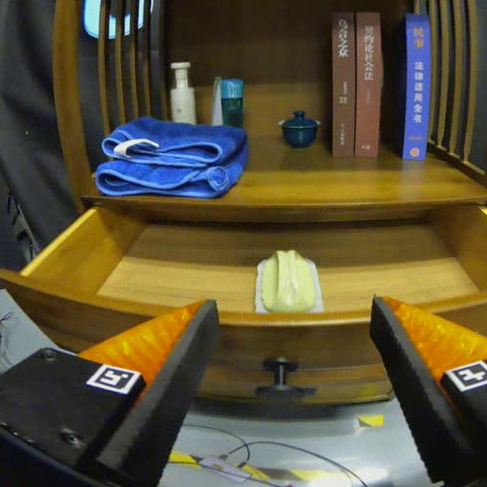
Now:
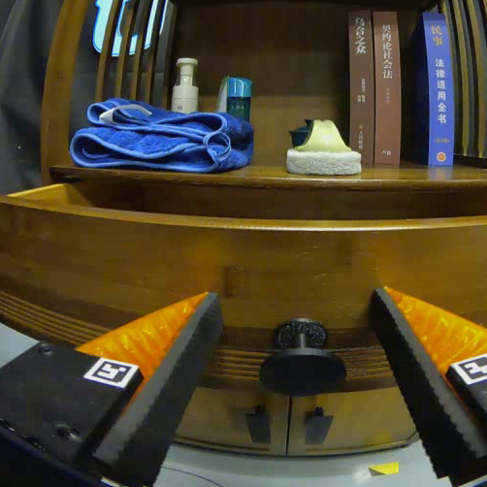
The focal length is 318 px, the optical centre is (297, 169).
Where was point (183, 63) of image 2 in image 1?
[177, 68]
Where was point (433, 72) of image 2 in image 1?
[411, 75]
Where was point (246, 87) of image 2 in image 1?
[238, 88]
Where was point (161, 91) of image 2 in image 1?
[159, 87]
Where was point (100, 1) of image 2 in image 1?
out of view
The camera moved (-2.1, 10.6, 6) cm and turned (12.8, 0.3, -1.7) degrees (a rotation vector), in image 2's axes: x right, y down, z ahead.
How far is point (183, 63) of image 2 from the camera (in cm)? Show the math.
Match in image 1: (177, 68)
Lens distortion: too large to triangulate
Estimated depth ≈ 46.3 cm
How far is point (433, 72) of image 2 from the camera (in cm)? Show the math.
Match in image 1: (411, 75)
Lens distortion: too large to triangulate
Estimated depth ≈ 41.4 cm
